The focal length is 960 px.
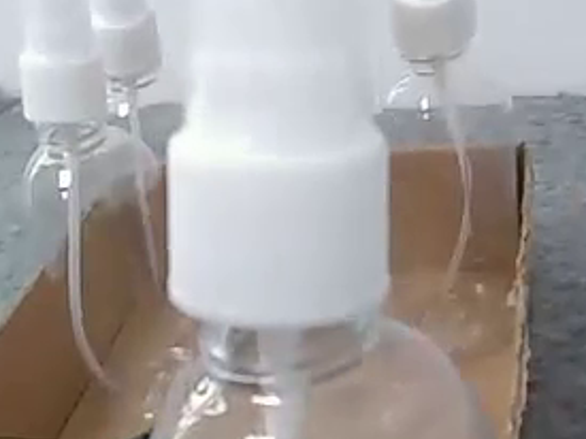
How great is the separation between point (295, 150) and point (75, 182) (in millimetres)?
203

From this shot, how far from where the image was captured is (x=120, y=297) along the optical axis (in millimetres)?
343

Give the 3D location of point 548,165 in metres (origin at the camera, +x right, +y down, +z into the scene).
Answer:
(0.111, -0.024, 0.414)

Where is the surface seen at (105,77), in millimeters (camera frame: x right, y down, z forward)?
(-52, -39, 275)

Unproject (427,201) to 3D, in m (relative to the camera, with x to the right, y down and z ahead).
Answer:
(0.049, -0.007, 0.346)

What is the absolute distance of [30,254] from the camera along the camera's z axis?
0.433 metres

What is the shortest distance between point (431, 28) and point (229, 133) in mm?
182

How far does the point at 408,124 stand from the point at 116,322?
0.127 meters

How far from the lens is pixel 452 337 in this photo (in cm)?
32.6

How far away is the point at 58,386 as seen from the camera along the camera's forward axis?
32.1 cm

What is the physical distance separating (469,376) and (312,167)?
233 mm

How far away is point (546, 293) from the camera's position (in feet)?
1.118

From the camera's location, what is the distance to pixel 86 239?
29.3 cm

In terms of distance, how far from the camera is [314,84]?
0.087 meters

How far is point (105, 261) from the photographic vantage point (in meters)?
0.318

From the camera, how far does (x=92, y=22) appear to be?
29.1cm
